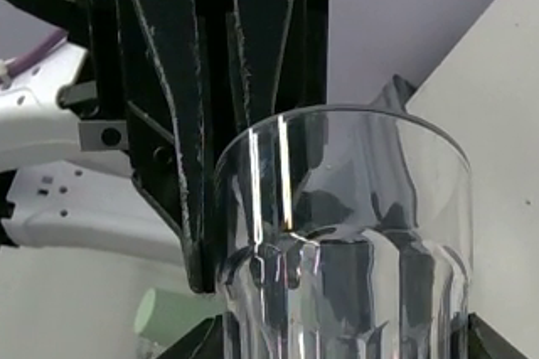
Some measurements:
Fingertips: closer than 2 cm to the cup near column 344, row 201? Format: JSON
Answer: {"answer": false}
